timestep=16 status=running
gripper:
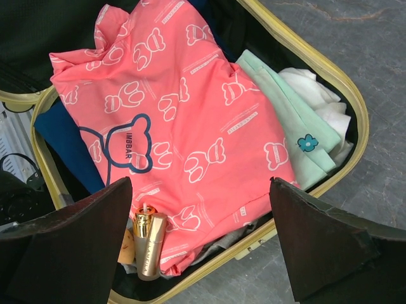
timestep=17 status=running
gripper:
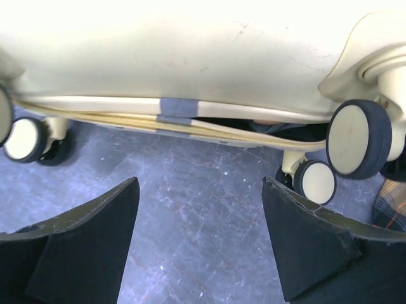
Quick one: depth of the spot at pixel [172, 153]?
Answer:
0.333 meters
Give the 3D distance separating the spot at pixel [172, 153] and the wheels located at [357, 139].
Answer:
0.226 meters
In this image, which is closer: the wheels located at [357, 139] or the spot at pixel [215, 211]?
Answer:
the wheels located at [357, 139]
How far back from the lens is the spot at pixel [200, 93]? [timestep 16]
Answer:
0.320 meters
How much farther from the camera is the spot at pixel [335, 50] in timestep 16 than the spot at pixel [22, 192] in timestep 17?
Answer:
0.097 meters
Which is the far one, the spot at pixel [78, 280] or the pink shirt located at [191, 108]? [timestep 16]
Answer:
the pink shirt located at [191, 108]
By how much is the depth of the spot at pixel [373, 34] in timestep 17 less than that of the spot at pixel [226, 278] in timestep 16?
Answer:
0.254 meters
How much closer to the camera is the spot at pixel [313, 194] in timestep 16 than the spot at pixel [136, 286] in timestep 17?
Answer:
0.042 meters
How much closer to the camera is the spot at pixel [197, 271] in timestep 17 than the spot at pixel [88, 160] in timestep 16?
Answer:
0.063 meters
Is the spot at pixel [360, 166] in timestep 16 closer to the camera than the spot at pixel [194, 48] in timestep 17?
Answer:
no
